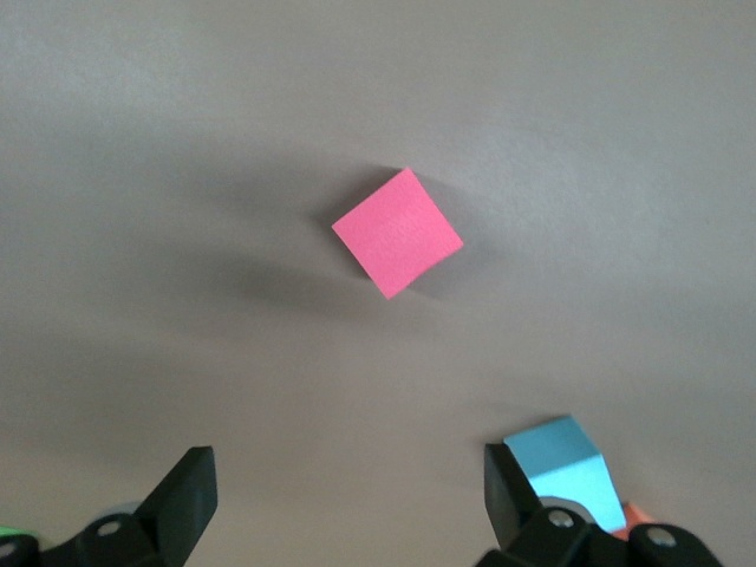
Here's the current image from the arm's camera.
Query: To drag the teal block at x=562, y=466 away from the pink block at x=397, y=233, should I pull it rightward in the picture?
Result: Yes
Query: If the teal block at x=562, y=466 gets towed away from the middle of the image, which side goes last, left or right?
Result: Left
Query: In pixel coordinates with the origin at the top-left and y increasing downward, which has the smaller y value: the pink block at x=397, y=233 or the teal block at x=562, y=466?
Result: The pink block
